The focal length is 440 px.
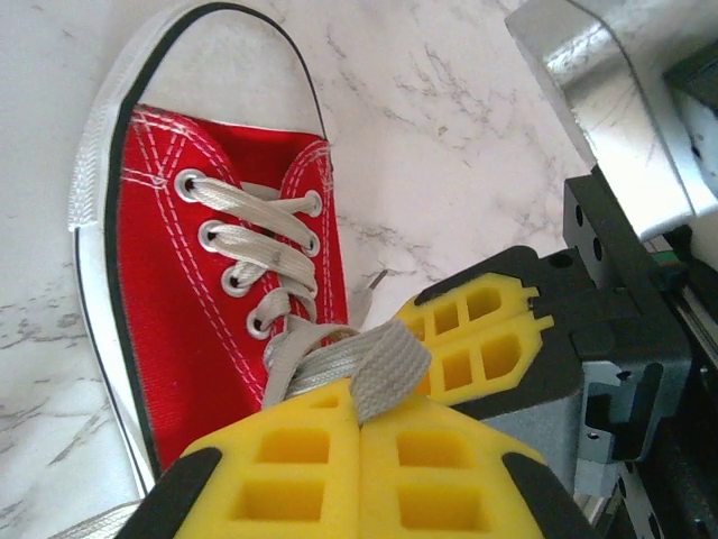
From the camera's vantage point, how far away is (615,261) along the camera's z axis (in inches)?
4.24

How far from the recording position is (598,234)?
0.12m

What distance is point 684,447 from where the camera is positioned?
0.10 metres

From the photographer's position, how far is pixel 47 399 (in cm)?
12.8

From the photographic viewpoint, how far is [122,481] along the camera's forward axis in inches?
5.43

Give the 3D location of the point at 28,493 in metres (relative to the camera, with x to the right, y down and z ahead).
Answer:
(-0.092, 0.063, 0.122)

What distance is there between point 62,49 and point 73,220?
0.06 meters

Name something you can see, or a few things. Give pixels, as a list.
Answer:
- laces [258,241]

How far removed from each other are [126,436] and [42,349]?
36 mm

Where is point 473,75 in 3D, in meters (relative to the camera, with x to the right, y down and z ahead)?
(0.096, -0.159, 0.362)

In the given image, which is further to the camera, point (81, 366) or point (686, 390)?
point (81, 366)

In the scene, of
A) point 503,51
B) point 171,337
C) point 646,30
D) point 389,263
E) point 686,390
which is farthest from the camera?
point 503,51

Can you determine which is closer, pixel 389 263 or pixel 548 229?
pixel 389 263

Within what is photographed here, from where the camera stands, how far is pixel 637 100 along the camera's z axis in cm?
6.7

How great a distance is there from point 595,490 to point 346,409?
85 mm

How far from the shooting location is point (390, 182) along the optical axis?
26.0 cm

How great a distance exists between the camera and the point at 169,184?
130 millimetres
